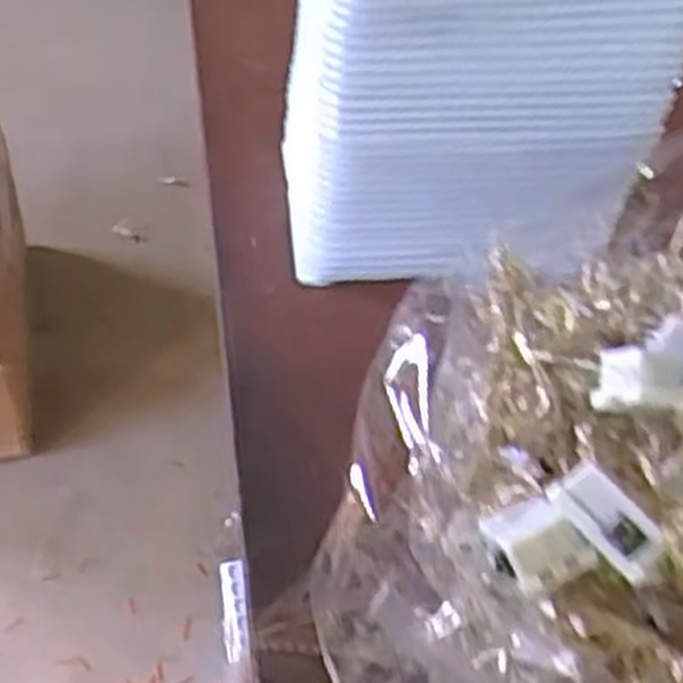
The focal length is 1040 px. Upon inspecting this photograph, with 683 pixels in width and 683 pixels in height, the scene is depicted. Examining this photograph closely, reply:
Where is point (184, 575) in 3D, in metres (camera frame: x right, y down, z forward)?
(-0.172, 0.254, 1.145)

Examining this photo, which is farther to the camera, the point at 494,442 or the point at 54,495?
the point at 54,495

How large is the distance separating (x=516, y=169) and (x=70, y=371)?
102.1 centimetres

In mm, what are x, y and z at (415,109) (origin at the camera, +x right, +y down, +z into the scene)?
(27, -86, 382)

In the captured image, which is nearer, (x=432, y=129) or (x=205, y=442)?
(x=432, y=129)

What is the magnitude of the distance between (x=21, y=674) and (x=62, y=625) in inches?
2.40

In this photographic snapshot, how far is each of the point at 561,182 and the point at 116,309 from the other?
1014 millimetres

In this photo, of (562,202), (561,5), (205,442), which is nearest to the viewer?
(561,5)

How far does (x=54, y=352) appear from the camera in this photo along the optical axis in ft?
4.40

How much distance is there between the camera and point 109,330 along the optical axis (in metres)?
1.34

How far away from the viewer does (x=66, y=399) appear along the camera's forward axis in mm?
1319

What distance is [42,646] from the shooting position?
3.573 ft

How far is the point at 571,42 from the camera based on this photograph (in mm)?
367

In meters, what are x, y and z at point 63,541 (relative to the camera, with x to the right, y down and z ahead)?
(-0.311, 0.224, 1.162)

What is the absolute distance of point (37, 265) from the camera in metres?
1.40

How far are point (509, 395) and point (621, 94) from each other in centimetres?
15.1

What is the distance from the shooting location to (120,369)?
4.351ft

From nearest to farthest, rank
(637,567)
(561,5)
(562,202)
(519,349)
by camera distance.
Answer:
(637,567)
(519,349)
(561,5)
(562,202)

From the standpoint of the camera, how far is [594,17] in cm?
36.0

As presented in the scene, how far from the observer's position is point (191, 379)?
1289mm

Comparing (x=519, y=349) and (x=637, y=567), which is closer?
(x=637, y=567)

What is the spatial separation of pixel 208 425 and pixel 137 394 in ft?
0.41

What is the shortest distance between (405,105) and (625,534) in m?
0.19
